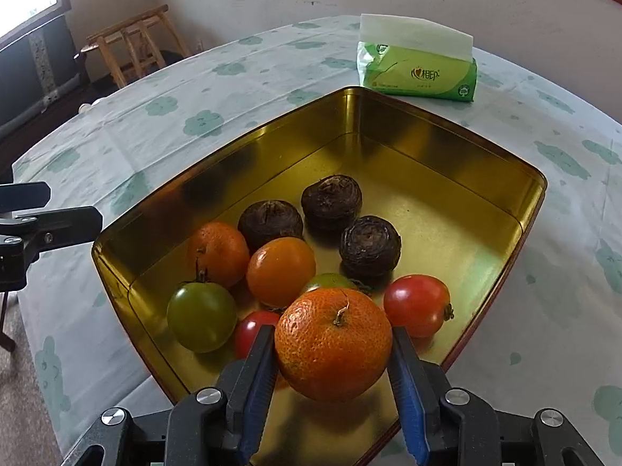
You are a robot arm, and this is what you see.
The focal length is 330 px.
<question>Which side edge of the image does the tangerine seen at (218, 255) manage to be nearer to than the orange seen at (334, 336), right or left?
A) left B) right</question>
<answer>A)</answer>
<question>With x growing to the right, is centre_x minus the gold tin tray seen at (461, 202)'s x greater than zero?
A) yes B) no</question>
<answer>B)</answer>
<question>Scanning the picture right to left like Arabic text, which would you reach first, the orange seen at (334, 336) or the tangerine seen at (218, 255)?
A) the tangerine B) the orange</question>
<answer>B)</answer>
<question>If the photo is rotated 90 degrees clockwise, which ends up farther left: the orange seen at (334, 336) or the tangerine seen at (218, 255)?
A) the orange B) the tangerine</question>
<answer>A)</answer>
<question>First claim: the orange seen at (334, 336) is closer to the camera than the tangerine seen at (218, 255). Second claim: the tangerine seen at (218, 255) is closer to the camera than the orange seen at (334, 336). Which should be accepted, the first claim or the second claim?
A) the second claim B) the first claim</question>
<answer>B)</answer>
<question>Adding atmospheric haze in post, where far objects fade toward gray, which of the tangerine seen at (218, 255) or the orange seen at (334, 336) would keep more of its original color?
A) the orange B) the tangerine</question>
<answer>A)</answer>
